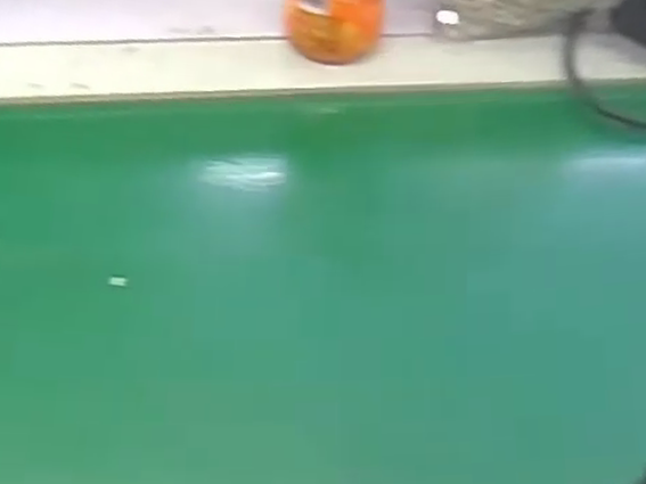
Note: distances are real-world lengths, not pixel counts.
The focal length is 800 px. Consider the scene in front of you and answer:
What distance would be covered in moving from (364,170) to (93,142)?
250mm

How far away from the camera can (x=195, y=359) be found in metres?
0.746

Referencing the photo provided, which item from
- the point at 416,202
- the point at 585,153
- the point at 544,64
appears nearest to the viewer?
the point at 544,64

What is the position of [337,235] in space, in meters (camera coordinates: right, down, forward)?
(0.013, -0.006, 0.738)

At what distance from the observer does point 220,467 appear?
0.728m

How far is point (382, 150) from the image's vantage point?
715mm

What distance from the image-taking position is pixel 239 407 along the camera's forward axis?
739mm

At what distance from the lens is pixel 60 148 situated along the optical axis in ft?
2.392

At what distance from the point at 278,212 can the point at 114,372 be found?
21.2 cm

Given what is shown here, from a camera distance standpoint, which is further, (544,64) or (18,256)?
(18,256)

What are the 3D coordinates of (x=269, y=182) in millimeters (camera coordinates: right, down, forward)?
(-50, -55, 745)

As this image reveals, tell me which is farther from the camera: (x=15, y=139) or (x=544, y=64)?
(x=15, y=139)

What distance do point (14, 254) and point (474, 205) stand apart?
16.37 inches

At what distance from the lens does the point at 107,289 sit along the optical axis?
0.745 metres

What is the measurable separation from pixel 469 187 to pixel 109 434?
0.389 m

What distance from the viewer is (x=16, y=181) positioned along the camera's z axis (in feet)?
2.371

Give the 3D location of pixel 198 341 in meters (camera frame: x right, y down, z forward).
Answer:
(-0.116, 0.092, 0.746)

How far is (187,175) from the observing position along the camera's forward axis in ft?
2.456

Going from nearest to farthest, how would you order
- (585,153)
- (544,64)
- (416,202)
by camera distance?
(544,64) < (585,153) < (416,202)

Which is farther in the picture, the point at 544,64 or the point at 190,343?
the point at 190,343

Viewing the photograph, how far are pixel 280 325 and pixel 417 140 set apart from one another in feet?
0.692

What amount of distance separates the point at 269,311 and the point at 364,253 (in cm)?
10.5

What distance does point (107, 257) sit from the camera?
0.747m
